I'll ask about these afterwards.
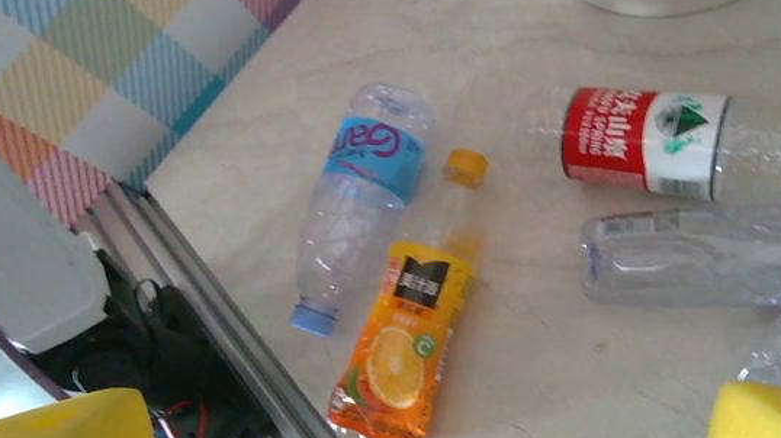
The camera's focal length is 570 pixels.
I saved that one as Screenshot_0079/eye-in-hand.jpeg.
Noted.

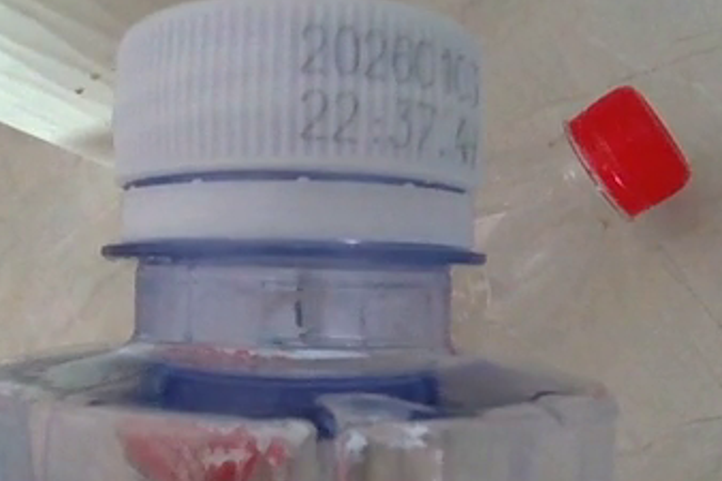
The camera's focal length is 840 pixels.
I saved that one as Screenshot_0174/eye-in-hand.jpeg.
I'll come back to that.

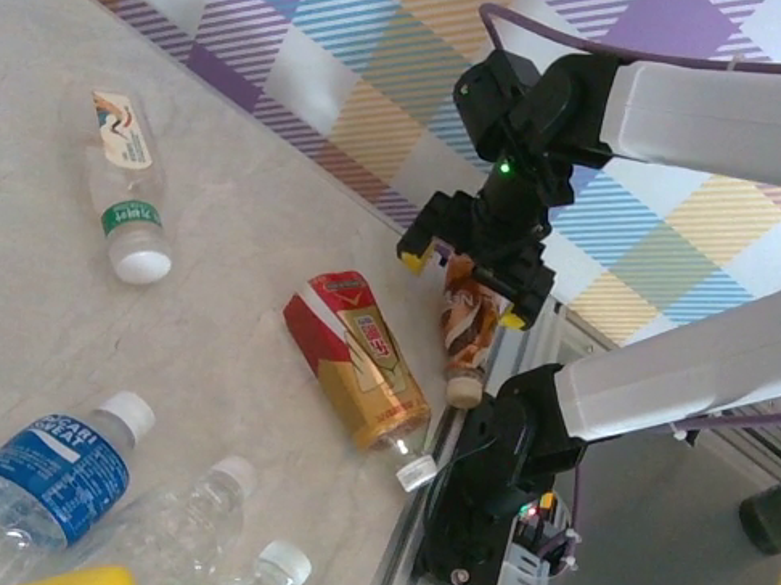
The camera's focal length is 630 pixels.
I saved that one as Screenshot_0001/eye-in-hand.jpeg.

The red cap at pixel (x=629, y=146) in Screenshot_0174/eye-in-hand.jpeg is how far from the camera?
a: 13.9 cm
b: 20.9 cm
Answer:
b: 20.9 cm
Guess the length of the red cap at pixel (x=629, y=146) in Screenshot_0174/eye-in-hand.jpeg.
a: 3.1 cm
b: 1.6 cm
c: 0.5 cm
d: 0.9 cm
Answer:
a: 3.1 cm
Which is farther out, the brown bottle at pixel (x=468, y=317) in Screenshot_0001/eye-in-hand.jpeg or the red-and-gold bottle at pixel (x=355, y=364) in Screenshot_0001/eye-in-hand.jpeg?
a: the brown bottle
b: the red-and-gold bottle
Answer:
a: the brown bottle
